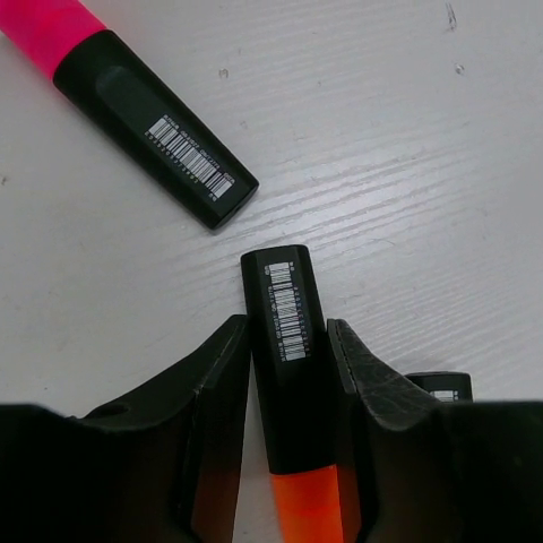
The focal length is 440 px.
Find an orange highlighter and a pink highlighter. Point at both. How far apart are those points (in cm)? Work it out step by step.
Orange highlighter: pixel (289, 347), depth ~ 14.0 cm
Pink highlighter: pixel (88, 62), depth ~ 14.4 cm
Difference across the image ~ 11.4 cm
Depth difference = 14.4 - 14.0 = 0.4 cm
Distance = sqrt(difference across the image**2 + depth difference**2) = sqrt(11.4**2 + 0.4**2) = 11.4 cm
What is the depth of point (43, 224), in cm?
15.4
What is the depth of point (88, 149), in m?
0.16
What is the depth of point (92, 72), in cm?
14.4
